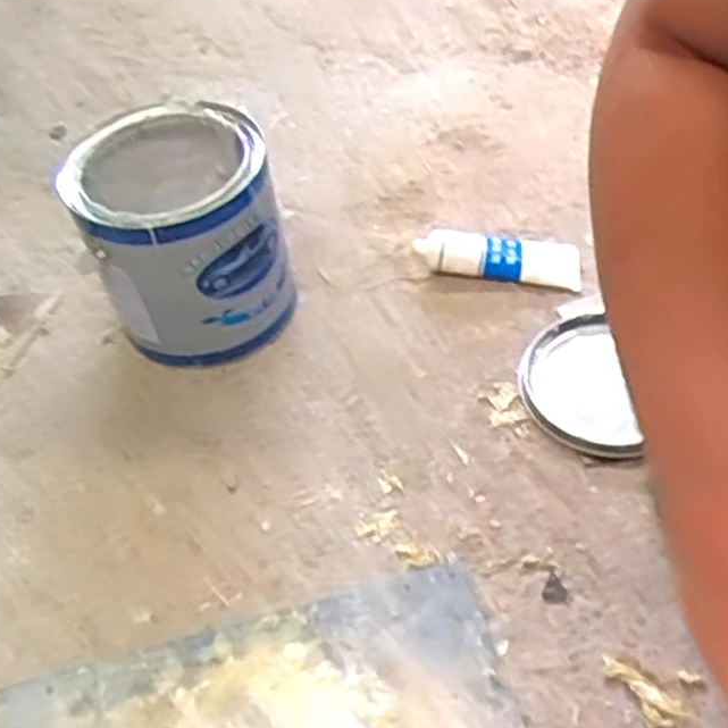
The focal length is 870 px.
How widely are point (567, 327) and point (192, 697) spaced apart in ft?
1.351

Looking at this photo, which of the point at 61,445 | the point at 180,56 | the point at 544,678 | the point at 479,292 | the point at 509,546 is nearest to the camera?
the point at 544,678

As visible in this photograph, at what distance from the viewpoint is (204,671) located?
0.550 meters

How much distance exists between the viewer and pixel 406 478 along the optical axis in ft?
2.142

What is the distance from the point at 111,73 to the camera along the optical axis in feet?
3.399

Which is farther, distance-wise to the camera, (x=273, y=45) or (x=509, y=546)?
(x=273, y=45)

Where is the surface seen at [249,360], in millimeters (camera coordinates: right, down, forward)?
(-97, -3, 743)

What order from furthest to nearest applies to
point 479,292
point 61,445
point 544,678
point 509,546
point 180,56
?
point 180,56
point 479,292
point 61,445
point 509,546
point 544,678

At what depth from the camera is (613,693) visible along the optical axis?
53.3 centimetres

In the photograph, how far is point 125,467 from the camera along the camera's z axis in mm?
679

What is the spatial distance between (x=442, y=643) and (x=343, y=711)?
0.247 ft

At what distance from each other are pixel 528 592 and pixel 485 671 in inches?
2.70

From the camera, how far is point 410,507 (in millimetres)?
632

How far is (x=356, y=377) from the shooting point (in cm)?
71.4

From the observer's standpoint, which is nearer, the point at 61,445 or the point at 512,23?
the point at 61,445

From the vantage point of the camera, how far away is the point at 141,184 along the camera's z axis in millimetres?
749

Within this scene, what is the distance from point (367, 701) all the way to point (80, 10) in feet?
3.179

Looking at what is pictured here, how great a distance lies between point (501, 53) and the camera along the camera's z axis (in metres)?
1.052

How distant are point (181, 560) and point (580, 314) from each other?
0.382 meters

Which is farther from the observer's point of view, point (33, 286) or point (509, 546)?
point (33, 286)

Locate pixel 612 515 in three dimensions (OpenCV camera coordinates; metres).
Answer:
(0.180, 0.110, 0.620)

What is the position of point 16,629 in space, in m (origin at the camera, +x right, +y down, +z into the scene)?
(-0.235, 0.180, 0.597)

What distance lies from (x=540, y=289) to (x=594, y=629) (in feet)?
1.041
